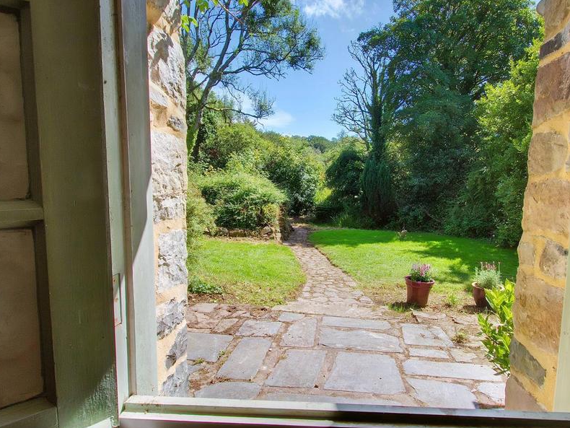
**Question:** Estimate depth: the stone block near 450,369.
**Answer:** The estimated depth of the stone block near 450,369 from the camera is 3.30 m.

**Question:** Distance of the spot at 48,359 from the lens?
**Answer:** The spot at 48,359 sits 1.20 m from the camera.

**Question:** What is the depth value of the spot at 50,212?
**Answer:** The spot at 50,212 appears at a camera distance of 1.17 m.

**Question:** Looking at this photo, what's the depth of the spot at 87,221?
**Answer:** The spot at 87,221 lies at roughly 1.21 m from the camera.

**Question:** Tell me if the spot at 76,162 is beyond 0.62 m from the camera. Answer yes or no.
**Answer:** Yes

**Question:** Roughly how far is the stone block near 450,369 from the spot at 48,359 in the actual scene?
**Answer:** The 3D distance between the stone block near 450,369 and the spot at 48,359 comes to 3.04 m.

